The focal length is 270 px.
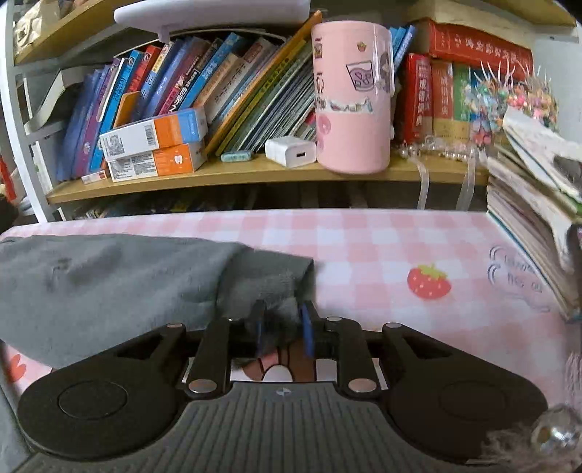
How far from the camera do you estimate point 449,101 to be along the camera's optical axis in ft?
1.086

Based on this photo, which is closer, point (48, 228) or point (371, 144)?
point (371, 144)

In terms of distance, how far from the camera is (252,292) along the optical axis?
0.164 m

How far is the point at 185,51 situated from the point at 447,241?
0.396 meters

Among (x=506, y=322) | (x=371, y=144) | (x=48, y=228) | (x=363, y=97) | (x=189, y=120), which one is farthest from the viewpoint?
(x=48, y=228)

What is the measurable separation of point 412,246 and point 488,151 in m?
0.195

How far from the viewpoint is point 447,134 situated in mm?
352

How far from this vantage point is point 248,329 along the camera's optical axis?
93 millimetres

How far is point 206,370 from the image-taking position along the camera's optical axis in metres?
0.062

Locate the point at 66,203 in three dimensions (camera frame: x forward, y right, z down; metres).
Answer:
(0.395, -0.414, -0.075)

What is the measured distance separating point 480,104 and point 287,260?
0.331 m

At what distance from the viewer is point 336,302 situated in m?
0.186

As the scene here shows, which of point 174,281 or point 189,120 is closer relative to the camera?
point 174,281

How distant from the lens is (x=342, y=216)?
283 millimetres

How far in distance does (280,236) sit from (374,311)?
0.396 feet

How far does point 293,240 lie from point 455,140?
1.027 ft

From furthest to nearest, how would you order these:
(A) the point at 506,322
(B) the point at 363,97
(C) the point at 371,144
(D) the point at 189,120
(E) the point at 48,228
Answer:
1. (E) the point at 48,228
2. (D) the point at 189,120
3. (C) the point at 371,144
4. (B) the point at 363,97
5. (A) the point at 506,322

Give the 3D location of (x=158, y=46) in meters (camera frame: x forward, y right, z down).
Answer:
(0.290, -0.182, -0.288)

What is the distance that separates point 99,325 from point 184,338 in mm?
114

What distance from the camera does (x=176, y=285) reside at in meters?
0.166

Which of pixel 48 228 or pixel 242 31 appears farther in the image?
pixel 48 228

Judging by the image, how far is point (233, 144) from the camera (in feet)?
1.159

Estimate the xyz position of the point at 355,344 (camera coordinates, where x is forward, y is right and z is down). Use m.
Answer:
(0.077, 0.023, 0.031)
